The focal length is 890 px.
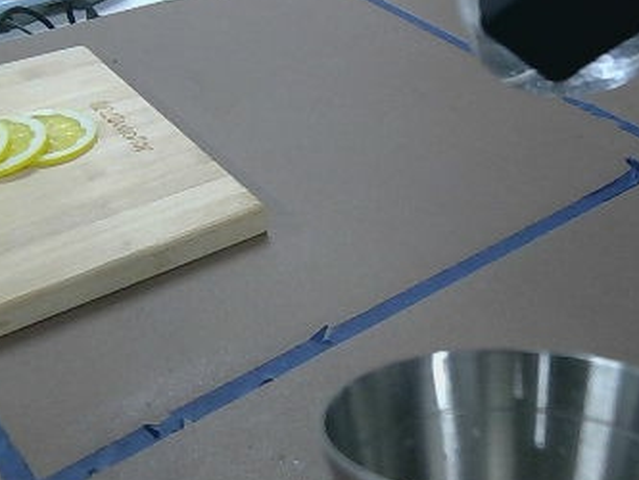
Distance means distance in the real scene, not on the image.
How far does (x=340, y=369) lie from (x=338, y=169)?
0.162 metres

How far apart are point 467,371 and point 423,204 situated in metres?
0.356

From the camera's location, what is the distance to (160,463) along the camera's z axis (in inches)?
13.79

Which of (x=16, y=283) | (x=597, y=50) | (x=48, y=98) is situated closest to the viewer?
(x=597, y=50)

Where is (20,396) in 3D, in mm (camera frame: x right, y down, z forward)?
(-121, 64, 383)

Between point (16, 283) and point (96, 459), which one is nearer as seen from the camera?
point (96, 459)

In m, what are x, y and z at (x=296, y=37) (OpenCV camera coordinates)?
(-0.017, -0.150, 0.666)

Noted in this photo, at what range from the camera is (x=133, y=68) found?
2.077 ft

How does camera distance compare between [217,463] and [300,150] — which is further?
[300,150]

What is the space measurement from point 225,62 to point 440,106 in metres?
0.160

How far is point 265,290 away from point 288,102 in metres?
0.192

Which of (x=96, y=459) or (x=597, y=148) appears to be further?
(x=597, y=148)

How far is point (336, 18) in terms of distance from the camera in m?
0.695

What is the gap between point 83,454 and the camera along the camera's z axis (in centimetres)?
35.6

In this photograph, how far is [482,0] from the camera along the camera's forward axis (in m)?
0.156

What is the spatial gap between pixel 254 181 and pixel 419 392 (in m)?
0.386

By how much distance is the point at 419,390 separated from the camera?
13.1 centimetres

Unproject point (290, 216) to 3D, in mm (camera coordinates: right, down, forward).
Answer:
(-15, -13, 480)

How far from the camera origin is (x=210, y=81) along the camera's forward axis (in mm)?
611

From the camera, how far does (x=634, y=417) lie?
0.401ft

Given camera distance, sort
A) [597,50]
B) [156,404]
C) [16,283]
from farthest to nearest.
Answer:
1. [16,283]
2. [156,404]
3. [597,50]

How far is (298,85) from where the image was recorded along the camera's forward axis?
0.605m
